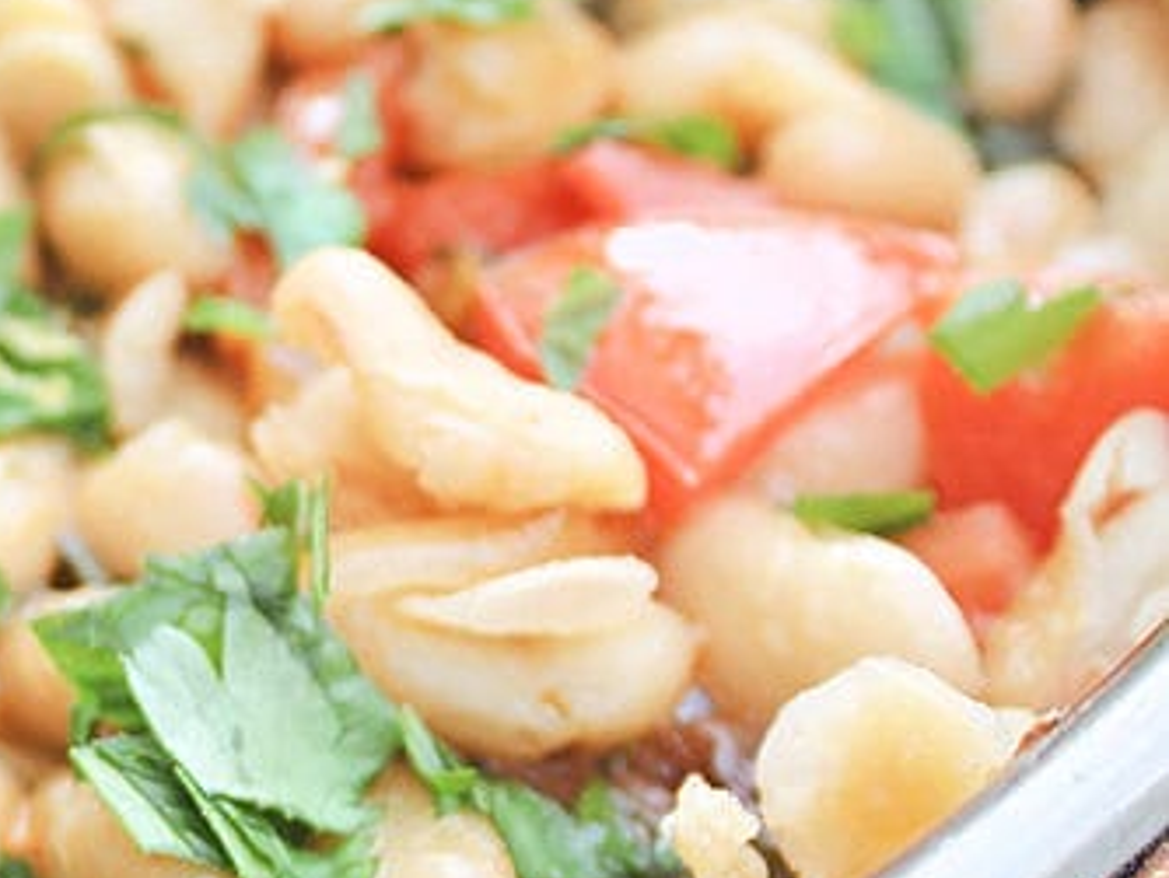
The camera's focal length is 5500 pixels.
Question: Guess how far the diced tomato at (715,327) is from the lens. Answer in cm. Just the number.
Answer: 24.9

